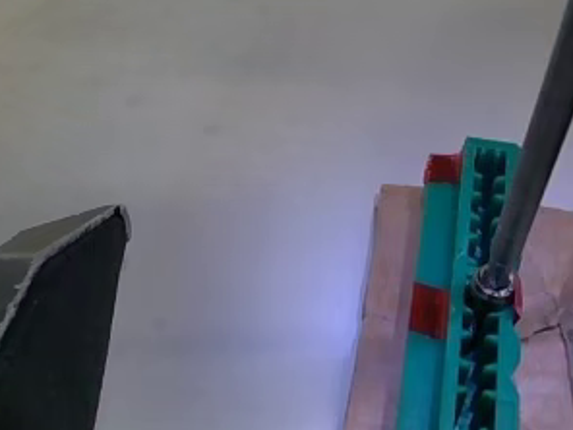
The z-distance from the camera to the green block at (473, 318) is 0.085 m.
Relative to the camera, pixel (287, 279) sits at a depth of 0.108 m.
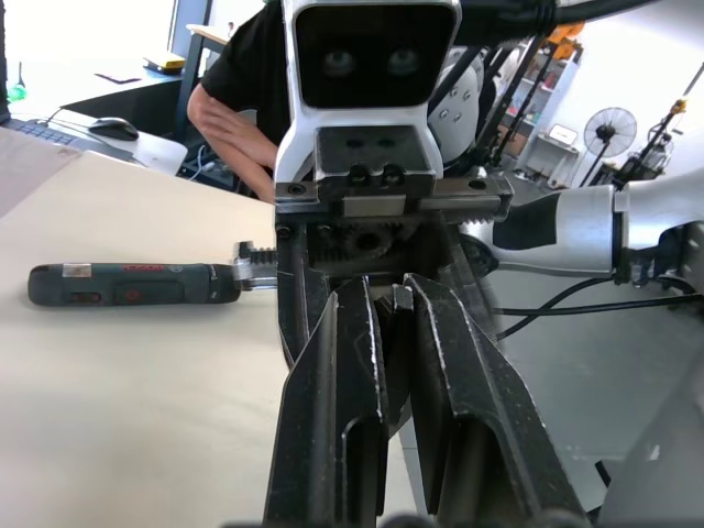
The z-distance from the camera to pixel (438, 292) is 0.082 m.
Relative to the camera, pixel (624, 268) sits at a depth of 0.282 m.
